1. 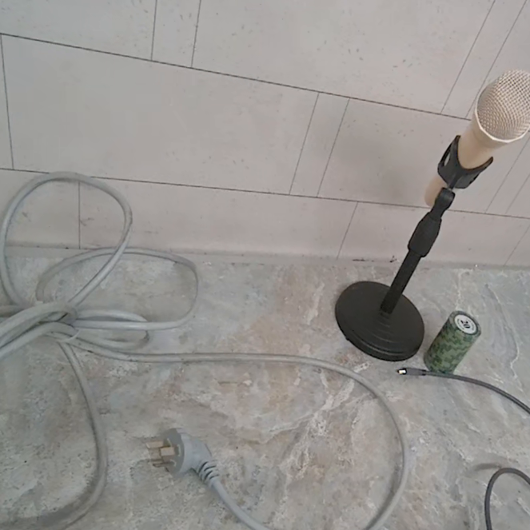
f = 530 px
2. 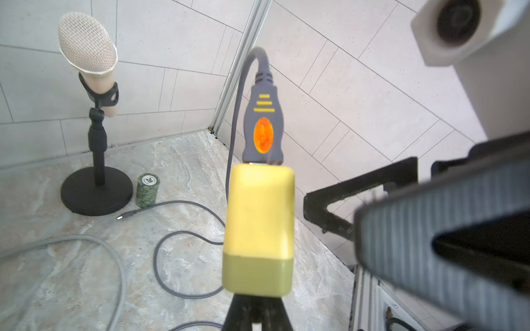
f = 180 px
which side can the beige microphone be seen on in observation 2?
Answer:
Left.
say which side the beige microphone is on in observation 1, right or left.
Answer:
Right.
